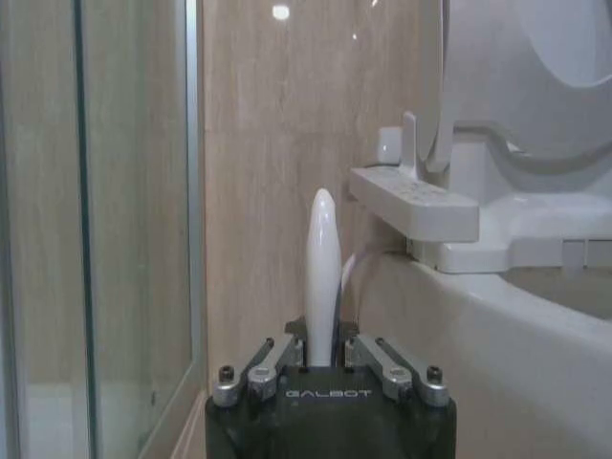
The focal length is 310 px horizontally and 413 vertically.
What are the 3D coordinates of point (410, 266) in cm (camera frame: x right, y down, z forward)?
(14.3, 3.7, 43.0)

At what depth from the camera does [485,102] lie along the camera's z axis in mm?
401

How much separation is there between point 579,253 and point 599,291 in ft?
0.16

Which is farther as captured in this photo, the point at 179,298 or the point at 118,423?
the point at 179,298

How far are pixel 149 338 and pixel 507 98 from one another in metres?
0.63

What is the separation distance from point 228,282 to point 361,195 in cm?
36.5

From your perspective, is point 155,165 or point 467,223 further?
point 155,165

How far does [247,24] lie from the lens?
0.71 meters

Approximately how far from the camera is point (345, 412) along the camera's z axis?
10.9cm

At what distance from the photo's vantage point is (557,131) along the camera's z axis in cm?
43.0

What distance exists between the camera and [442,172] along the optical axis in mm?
423

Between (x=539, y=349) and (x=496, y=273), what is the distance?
14.2cm

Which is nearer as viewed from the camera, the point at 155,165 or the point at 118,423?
the point at 118,423

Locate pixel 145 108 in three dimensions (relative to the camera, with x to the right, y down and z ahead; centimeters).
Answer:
(-27.5, -15.6, 52.1)

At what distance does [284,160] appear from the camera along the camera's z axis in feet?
2.29

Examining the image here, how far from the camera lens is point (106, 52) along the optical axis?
396mm

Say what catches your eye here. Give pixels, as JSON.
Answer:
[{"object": "toilet brush", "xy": [322, 269]}]

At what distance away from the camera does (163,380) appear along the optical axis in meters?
0.59
